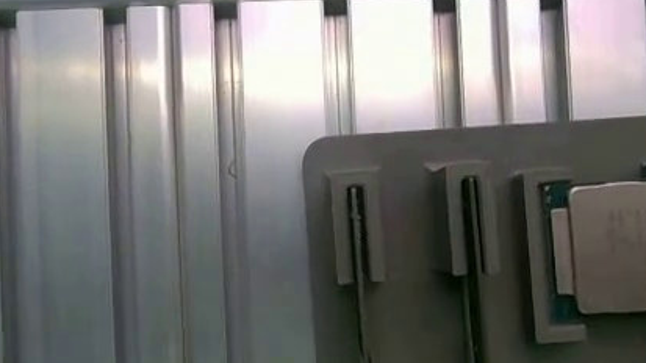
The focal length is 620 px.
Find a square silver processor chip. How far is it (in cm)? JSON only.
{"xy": [621, 246], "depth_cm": 20.3}
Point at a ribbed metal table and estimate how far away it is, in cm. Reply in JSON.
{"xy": [47, 271], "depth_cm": 21.7}
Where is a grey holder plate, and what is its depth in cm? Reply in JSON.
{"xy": [415, 207], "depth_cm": 21.5}
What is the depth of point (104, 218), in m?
0.22
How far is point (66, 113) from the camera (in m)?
0.22
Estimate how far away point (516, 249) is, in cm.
21.3
